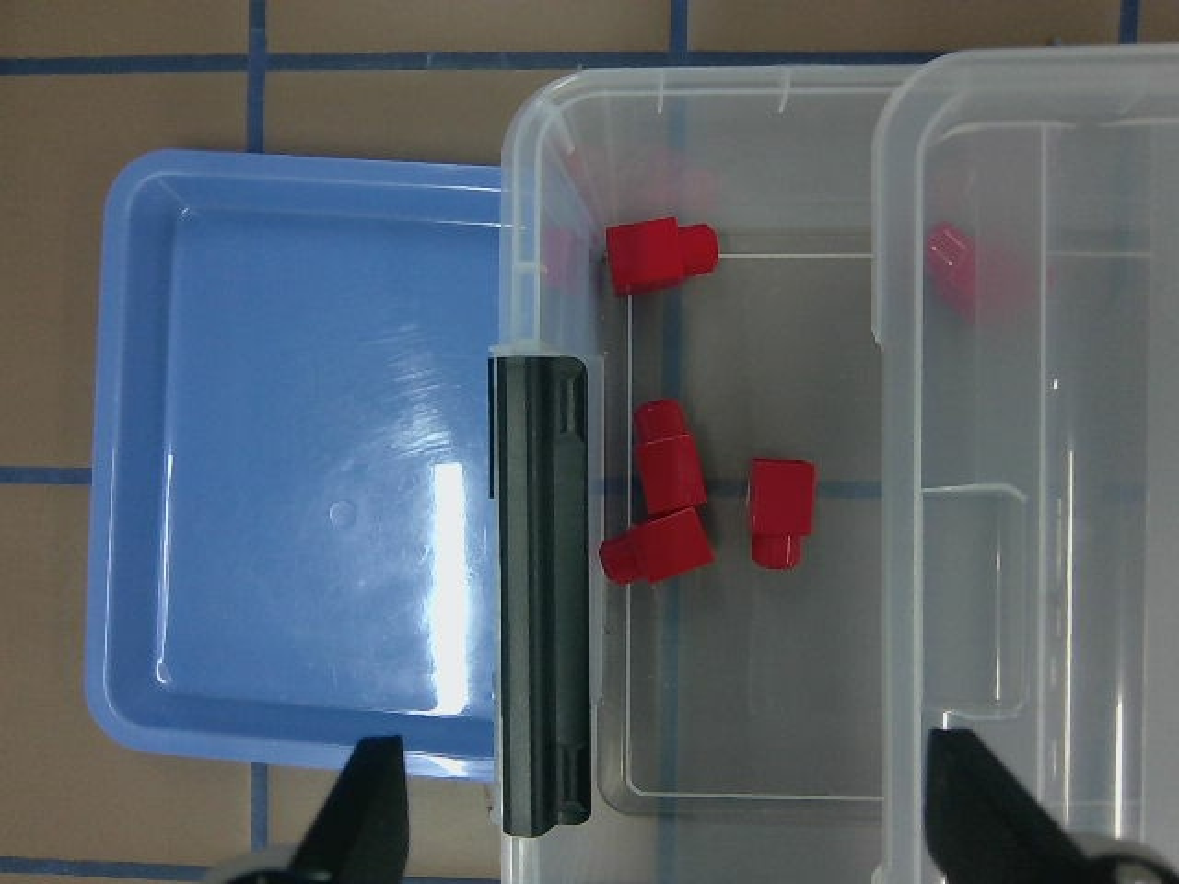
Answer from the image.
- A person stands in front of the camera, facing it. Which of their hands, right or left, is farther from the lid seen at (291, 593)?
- Left.
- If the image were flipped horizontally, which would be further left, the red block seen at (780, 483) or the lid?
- The red block.
